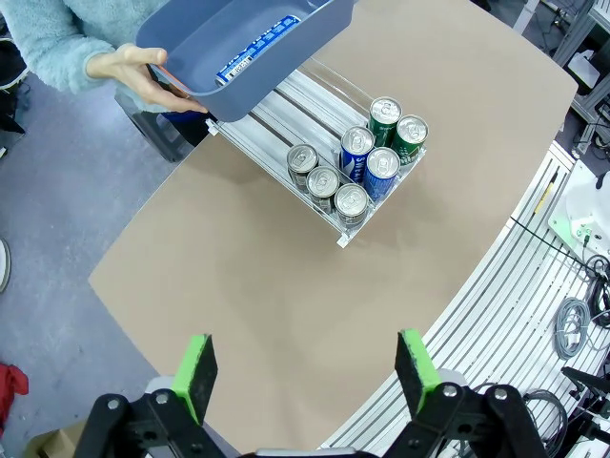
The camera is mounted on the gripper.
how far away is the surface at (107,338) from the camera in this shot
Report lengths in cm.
Depth: 149.3 cm.
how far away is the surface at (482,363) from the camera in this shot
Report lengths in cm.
Depth: 68.3 cm.
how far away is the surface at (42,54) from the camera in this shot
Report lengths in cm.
Depth: 43.0 cm.
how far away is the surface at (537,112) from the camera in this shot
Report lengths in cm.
Depth: 64.4 cm.
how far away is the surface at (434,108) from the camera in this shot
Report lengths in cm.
Depth: 66.4 cm.
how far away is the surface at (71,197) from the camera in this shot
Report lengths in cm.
Depth: 167.8 cm.
